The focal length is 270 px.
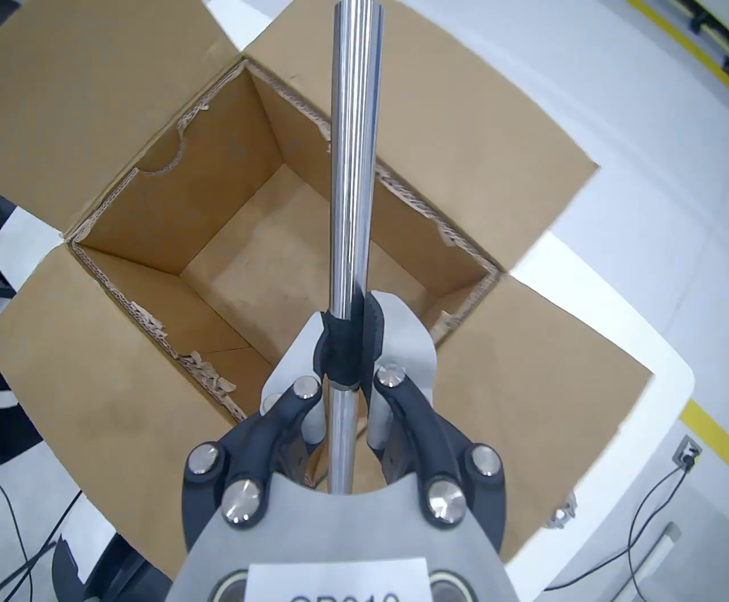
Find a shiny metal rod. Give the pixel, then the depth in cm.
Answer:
(353, 143), 9.3 cm

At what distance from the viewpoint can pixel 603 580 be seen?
0.894 m

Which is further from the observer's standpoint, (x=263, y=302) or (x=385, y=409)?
(x=263, y=302)

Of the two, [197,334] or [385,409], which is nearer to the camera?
[385,409]

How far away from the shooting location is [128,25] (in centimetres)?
19.2

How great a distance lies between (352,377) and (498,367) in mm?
125

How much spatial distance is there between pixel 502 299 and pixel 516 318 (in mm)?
17

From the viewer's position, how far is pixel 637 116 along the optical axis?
1072 mm

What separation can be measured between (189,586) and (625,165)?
64.91 inches

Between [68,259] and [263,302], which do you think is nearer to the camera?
[68,259]

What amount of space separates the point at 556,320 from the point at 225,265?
37.1cm

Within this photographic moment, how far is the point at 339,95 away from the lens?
0.287 feet

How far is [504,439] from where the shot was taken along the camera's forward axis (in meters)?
0.183

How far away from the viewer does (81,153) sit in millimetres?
215

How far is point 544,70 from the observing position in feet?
3.619

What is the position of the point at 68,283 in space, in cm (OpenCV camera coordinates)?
(-23.6, -1.6, 21.7)

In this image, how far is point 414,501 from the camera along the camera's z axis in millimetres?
61

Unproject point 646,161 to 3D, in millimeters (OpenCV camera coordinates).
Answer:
(1239, -596, 1045)
